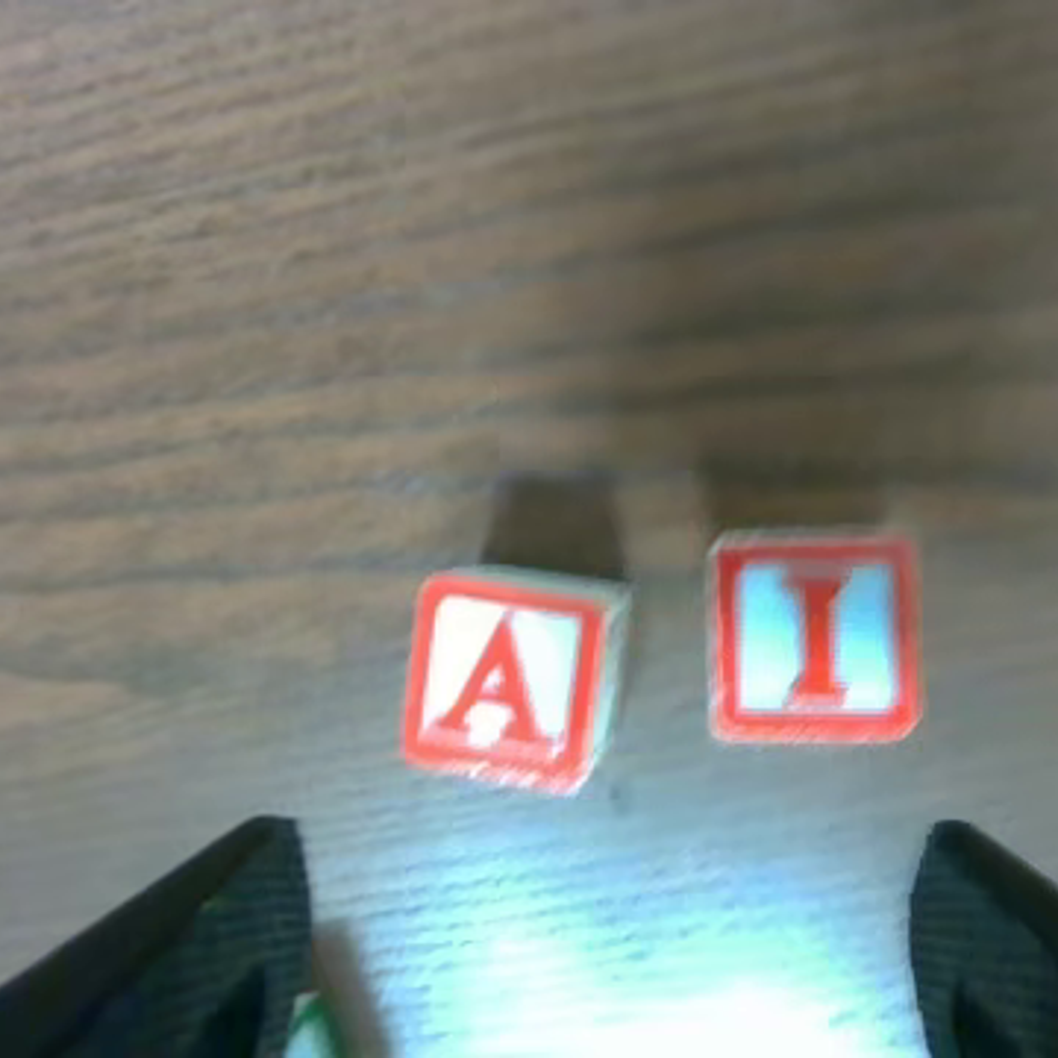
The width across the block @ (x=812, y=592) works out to 0.030 meters.
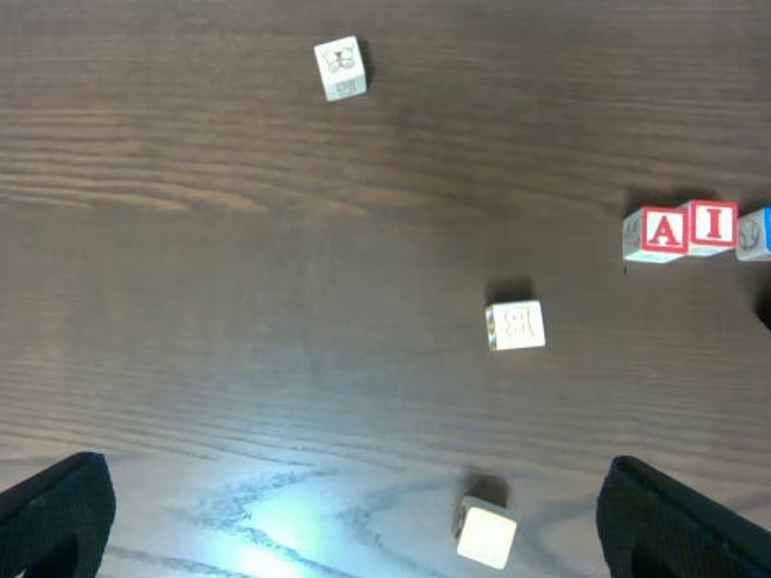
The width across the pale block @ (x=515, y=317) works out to 0.036 meters.
